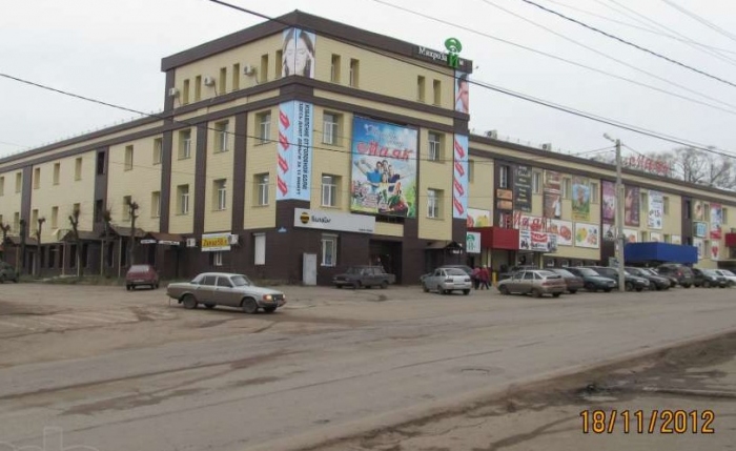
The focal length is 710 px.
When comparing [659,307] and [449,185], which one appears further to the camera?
[449,185]

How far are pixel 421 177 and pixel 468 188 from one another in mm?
8161

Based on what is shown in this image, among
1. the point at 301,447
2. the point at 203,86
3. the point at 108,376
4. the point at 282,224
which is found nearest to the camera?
the point at 301,447

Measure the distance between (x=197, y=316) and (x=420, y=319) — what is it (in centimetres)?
761

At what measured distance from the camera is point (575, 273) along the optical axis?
4456 centimetres

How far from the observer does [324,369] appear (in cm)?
1280

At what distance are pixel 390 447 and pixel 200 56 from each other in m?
47.5

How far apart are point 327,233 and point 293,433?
36608 millimetres

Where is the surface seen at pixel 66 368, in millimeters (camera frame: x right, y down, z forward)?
(-5749, 2729, 13547)

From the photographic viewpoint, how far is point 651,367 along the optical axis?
1302 cm

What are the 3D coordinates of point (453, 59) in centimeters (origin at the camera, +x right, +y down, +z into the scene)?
(610, -1183, 5056)

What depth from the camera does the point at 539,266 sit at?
6059 cm

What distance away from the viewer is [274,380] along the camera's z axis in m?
11.7

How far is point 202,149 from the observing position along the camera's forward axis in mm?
49781

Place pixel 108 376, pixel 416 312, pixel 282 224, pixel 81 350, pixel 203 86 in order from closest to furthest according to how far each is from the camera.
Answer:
pixel 108 376
pixel 81 350
pixel 416 312
pixel 282 224
pixel 203 86

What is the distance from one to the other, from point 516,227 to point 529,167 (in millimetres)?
5874

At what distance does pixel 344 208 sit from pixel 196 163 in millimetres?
12305

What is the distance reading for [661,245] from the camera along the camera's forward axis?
6900 cm

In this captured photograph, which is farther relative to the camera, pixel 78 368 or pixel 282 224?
pixel 282 224

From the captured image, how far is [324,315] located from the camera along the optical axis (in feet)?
83.0

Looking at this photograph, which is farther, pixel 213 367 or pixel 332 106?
pixel 332 106

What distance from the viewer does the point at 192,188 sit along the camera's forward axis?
5056 cm

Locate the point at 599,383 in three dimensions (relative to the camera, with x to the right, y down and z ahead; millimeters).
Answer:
(3685, 2507, 11281)
